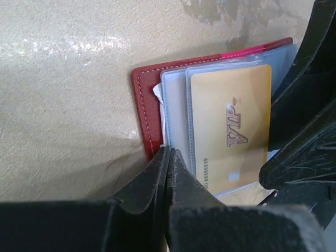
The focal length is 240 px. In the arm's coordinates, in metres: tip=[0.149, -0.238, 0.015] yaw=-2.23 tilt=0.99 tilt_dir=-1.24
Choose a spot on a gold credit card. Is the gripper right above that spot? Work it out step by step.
Gold credit card: at (232, 123)
Spot straight below the gripper: (163, 152)
Offset right in the image: about 0.036 m
Offset up in the image: about 0.018 m
Image right, in the arm's axes = (cos(yaw), sin(yaw)) = (cos(-2.23), sin(-2.23)) = (-0.612, -0.790)
Image up, in the arm's axes = (-sin(yaw), cos(yaw)) = (0.790, -0.612)
Move = offset right * image right + offset up * image up = 0.036 * (-0.612, -0.790) + 0.018 * (0.790, -0.612) = (-0.008, -0.039) m
Goal = tip + move = (0.149, -0.238) + (-0.008, -0.039) = (0.141, -0.277) m
Distance to move = sqrt((-0.008)^2 + (-0.039)^2) = 0.040 m
Lined up (within 0.02 m)? 0.040 >= 0.02, so no
